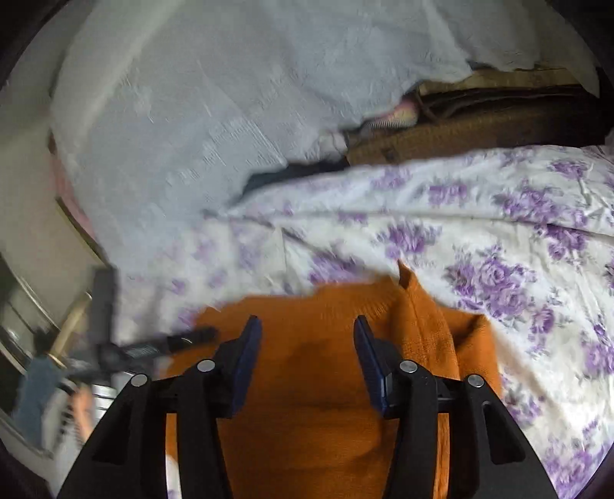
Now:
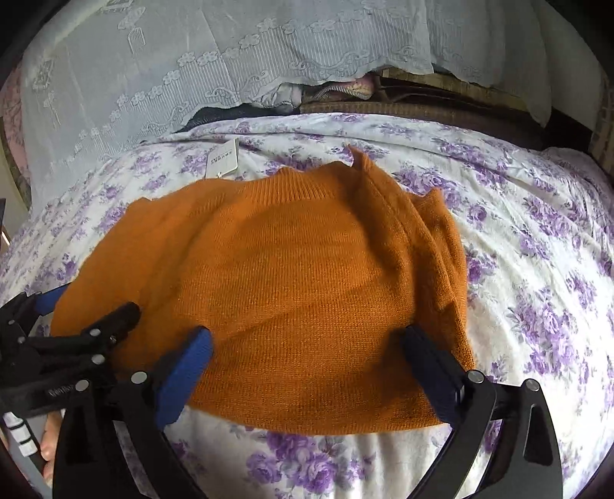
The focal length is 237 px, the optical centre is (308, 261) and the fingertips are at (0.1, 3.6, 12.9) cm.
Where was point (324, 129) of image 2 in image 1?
[366, 206]
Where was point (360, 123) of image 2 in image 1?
[406, 188]
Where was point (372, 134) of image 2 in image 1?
[419, 207]
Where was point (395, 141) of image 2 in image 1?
[447, 212]
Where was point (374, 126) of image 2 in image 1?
[422, 192]
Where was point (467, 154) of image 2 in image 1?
[537, 213]
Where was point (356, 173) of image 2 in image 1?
[399, 292]
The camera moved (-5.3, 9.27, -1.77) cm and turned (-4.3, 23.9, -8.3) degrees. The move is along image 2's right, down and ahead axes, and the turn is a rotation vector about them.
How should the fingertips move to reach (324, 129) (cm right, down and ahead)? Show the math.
Match in image 1: (366, 206)
Lens distortion: too large to triangulate
Estimated depth ~ 26.6 cm
Right of the camera ~ 2.1 cm
Down from the camera ~ -16.8 cm
From the fingertips = (right, down, depth) - fingertips = (2.1, -16.8, 26.6) - (0.1, 3.6, 12.9) = (2.0, -20.4, 13.7) cm
If I closed now, would that point be between the fingertips? no
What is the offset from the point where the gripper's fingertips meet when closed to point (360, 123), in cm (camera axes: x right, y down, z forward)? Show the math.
Match in image 1: (406, 188)
Lens distortion: too large to triangulate
Estimated depth ~ 26.4 cm
Right of the camera ~ 6.8 cm
Down from the camera ~ -17.9 cm
From the fingertips = (right, down, depth) - fingertips = (6.8, -17.9, 26.4) - (0.1, 3.6, 12.9) = (6.7, -21.5, 13.5) cm
If I closed now, would that point be between the fingertips? no
